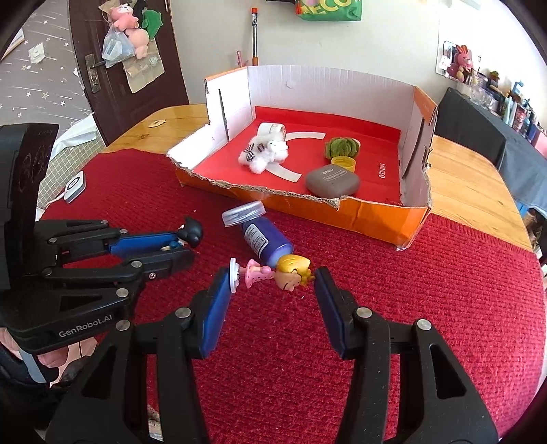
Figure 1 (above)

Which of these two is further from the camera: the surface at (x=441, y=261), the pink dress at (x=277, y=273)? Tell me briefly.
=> Probably the surface at (x=441, y=261).
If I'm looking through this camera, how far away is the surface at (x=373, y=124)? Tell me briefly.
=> 11.1 inches, roughly.
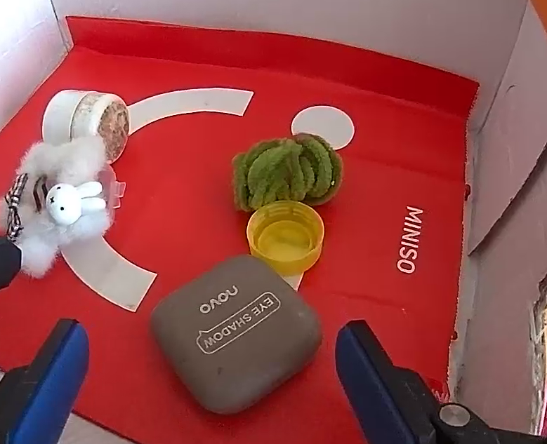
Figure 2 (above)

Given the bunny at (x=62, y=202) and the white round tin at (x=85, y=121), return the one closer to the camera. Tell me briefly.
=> Should be the bunny.
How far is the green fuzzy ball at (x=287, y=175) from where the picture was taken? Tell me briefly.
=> Depth: 6.8 inches.
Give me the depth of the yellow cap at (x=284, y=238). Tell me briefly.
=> Close to 6.9 inches.
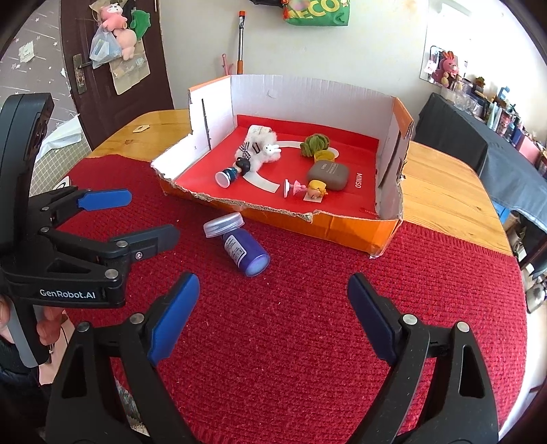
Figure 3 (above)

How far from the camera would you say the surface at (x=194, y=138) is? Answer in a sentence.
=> I'd estimate 11.4 inches.
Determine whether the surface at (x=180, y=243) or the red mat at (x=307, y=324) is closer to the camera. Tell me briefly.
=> The red mat at (x=307, y=324), by the look of it.
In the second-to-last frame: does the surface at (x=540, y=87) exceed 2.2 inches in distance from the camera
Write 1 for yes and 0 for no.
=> 1
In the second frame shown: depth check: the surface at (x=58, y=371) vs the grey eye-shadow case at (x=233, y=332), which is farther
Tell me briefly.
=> The grey eye-shadow case at (x=233, y=332), I'd say.
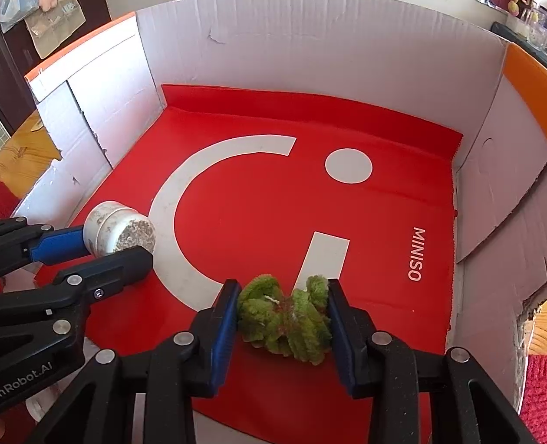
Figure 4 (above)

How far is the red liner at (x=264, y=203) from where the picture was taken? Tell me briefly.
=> Somewhere near 6.5 inches.
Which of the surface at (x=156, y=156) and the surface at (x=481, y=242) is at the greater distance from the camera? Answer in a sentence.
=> That would be the surface at (x=156, y=156).
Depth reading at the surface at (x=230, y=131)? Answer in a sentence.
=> Its depth is about 8.1 inches.
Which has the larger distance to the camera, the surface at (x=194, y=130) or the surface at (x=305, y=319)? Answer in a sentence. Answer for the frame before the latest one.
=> That's the surface at (x=194, y=130).
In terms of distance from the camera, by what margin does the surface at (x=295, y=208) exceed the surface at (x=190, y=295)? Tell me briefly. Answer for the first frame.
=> Something like 1.2 inches.
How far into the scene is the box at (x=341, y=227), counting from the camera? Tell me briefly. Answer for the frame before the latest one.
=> Close to 6.5 inches.
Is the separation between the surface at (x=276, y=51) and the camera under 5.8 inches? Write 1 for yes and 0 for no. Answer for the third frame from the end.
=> 0
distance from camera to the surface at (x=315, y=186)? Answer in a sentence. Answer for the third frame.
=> The surface at (x=315, y=186) sits about 9.0 inches away.
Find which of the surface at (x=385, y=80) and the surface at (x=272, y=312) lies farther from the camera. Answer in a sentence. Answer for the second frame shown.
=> The surface at (x=385, y=80) is further away.
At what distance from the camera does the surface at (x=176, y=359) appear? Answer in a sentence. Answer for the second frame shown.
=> It's 5.3 inches away.
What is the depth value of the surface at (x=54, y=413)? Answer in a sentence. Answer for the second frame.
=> The depth is 3.1 inches.
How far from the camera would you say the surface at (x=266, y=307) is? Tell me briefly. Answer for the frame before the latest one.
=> Close to 6.5 inches.
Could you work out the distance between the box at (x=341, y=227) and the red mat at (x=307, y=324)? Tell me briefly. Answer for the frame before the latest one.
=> Around 3.3 inches.
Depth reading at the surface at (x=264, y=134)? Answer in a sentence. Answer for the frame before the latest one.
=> It's about 11.2 inches away.
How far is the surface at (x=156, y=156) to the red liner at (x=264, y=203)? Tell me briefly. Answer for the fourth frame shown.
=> Close to 4.1 inches.
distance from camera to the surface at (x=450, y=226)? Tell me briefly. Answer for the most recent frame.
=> Looks like 5.6 inches.
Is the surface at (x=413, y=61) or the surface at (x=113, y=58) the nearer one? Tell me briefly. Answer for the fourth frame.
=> Should be the surface at (x=413, y=61).
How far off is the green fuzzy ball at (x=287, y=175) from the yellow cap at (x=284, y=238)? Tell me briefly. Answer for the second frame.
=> 1.0 inches or so.
